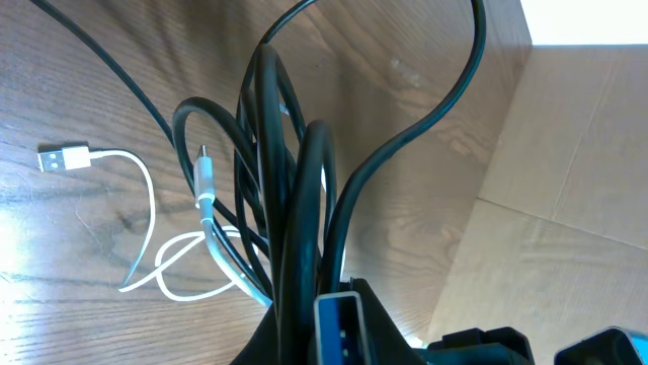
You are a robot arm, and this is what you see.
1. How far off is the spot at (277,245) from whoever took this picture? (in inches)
Looks like 2.8 inches.
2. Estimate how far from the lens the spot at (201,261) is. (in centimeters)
That's 30.9 centimeters.
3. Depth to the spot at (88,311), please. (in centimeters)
It's about 24.9 centimeters away.
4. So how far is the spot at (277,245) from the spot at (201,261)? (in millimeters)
I'd say 267 millimeters.
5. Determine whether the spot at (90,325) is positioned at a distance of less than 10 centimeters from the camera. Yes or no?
No.
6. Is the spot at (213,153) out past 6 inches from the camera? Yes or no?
Yes.
